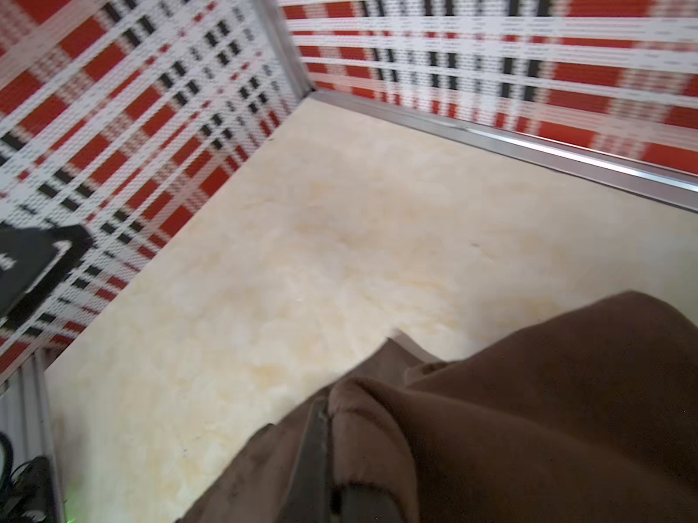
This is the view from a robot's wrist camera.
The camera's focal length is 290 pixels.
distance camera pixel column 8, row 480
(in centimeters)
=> In camera coordinates, pixel column 8, row 480 has a depth of 38.4 cm.
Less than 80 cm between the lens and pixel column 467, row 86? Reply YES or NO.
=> YES
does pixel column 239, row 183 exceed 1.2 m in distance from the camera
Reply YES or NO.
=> NO
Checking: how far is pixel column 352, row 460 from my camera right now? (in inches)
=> Along the camera's viewing axis, pixel column 352, row 460 is 2.8 in out.
